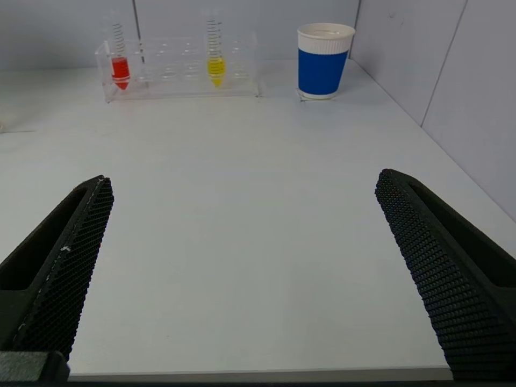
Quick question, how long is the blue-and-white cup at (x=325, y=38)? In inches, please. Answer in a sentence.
Physically, the blue-and-white cup at (x=325, y=38) is about 4.4 in in length.
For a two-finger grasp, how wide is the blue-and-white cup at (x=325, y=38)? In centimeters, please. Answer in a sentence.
The width of the blue-and-white cup at (x=325, y=38) is 6.3 cm.
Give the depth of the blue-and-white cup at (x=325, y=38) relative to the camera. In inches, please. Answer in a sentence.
The blue-and-white cup at (x=325, y=38) appears at a camera distance of 17.9 in.
